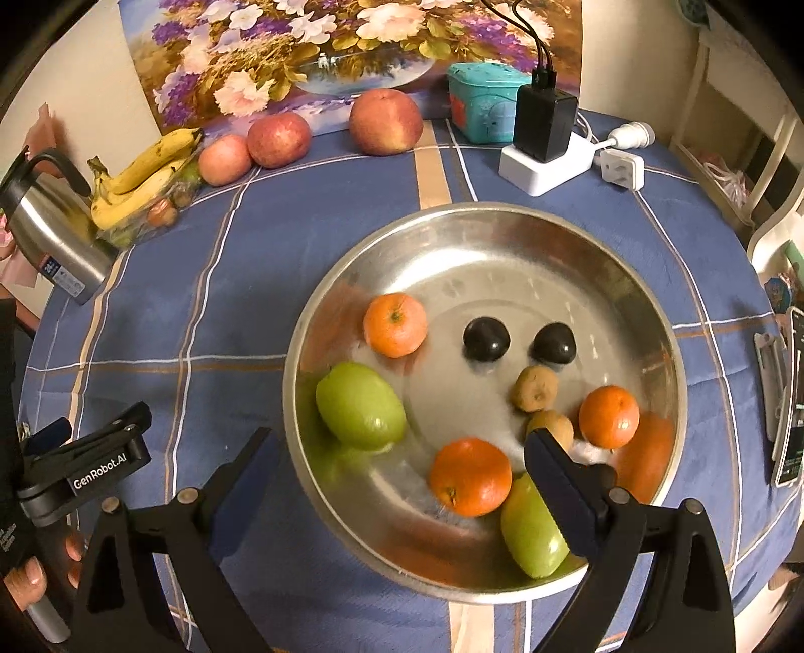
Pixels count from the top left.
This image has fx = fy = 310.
Question: Which way would you flick the brown fruit near (x=534, y=391), left or right from the camera's view, to widen its gap to the green fruit near (x=361, y=409)?
[a] right
[b] left
Answer: [a]

Question: Sweeping your eyes across this photo in one direction, from which side, left or right, should you start so that the green fruit near (x=361, y=409) is seen before the brown fruit near (x=534, y=391)?
[a] right
[b] left
Answer: [b]

